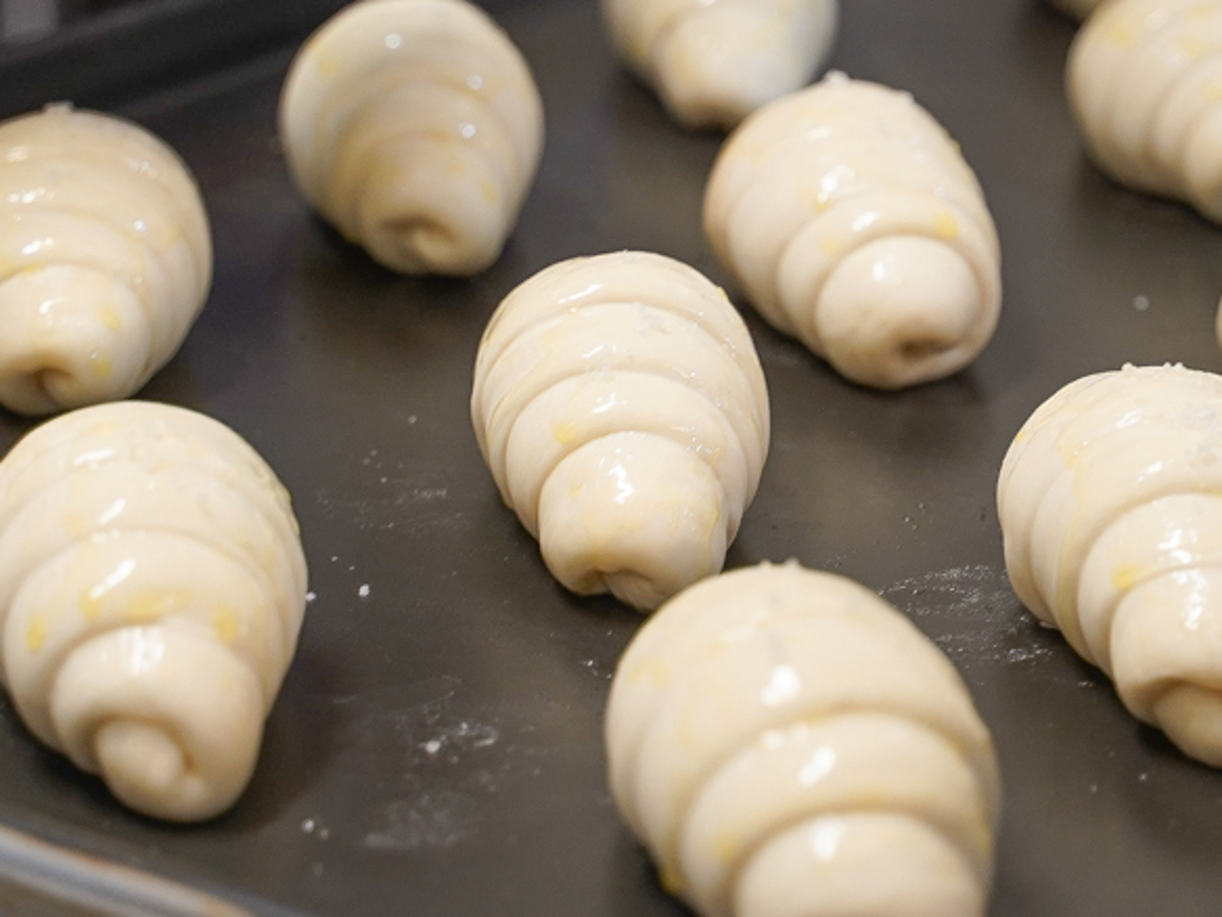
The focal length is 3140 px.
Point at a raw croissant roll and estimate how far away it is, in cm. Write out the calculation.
Location: (139, 599)
Endpoints: (88, 411), (197, 817)
Span in the image = sqrt((197 - 88)^2 + (817 - 411)^2) = 420 px
Physical span: about 7.3 cm
Distance = focal length * physical span / span in the image = 3140 * 7.3 / 420 = 54.6 cm
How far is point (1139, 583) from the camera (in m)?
0.56
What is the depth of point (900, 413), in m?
0.67
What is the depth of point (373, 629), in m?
0.60
